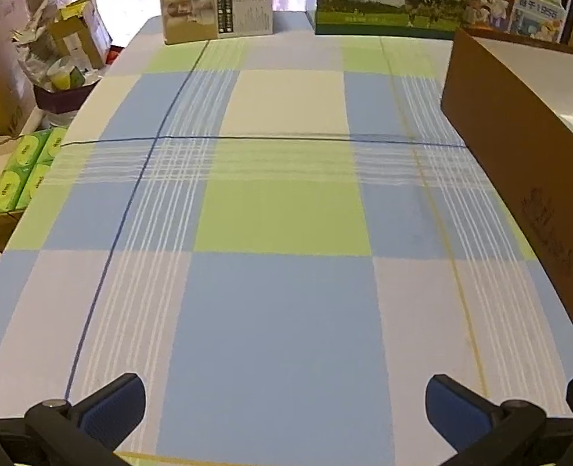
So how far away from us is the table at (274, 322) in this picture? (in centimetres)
30.3 centimetres.

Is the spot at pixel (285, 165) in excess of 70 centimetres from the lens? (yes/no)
No.

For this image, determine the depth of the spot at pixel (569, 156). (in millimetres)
291 millimetres.

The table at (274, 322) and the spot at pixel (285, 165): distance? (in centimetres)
18.4 centimetres.

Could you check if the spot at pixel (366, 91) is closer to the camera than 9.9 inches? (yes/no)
No.

